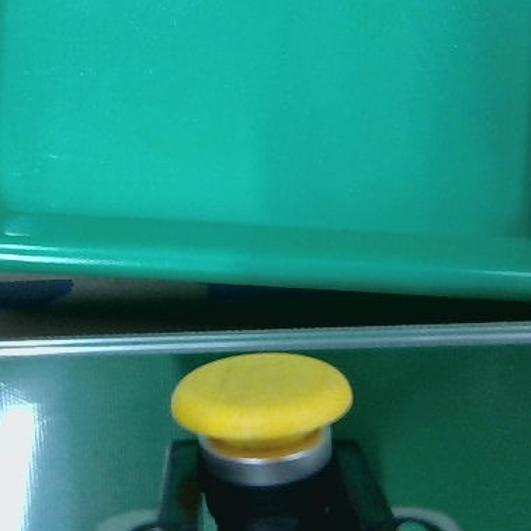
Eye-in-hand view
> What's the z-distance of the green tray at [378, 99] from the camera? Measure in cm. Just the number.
24.0
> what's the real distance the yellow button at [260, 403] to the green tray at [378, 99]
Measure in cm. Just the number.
14.1
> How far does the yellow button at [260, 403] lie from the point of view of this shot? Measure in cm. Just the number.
14.2
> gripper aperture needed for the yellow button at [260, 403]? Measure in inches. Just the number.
1.6
